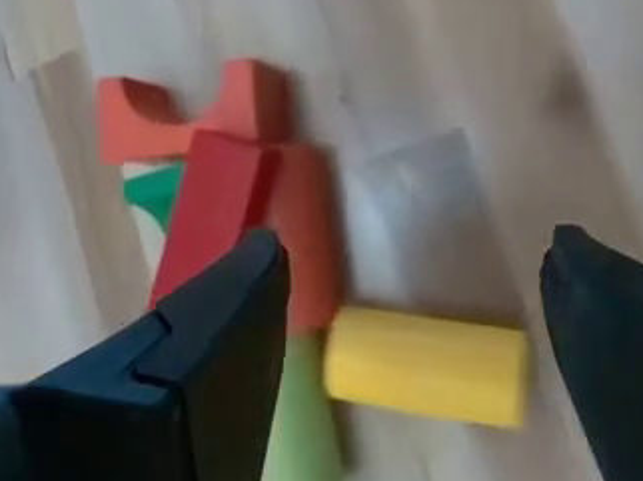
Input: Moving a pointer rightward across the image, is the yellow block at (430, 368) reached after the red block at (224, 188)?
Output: Yes.
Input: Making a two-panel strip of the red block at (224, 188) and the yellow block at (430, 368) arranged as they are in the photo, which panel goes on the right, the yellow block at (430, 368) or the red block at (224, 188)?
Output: The yellow block.
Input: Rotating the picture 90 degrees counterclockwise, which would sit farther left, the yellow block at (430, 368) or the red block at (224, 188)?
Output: The red block.
